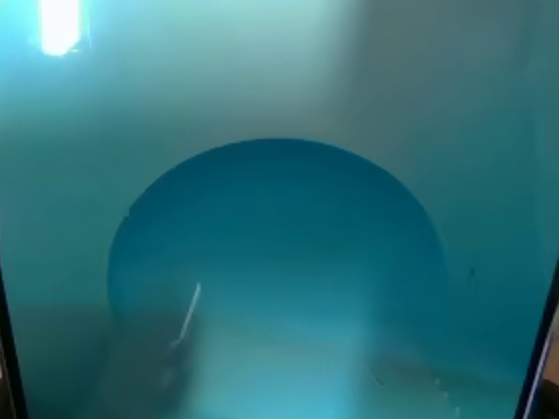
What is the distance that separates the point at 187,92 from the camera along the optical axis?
0.068 metres

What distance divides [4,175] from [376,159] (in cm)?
4.2

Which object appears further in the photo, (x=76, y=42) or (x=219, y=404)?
(x=219, y=404)

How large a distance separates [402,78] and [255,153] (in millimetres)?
18

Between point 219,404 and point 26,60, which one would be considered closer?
point 26,60

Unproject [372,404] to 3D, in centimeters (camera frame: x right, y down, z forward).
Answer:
(1.2, 2.6, 8.7)

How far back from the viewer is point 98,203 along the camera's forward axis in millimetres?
74

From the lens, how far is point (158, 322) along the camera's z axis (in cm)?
8.1

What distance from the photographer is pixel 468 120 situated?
0.070 m

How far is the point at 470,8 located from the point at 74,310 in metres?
0.057

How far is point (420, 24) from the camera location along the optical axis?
65 millimetres

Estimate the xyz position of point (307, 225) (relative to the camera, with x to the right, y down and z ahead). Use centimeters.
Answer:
(0.3, 0.2, 7.5)

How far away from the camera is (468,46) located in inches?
2.62

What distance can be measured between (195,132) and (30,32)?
20mm

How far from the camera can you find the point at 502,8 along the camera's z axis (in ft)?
0.213

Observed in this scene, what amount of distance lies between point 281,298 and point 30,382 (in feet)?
0.117

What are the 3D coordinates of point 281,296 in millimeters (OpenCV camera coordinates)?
(0, 11, 80)

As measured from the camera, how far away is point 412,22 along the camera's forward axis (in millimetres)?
65

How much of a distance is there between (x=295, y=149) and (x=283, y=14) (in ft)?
0.048

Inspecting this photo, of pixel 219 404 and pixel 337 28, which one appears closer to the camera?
pixel 337 28

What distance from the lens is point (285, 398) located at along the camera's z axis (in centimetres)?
8.7
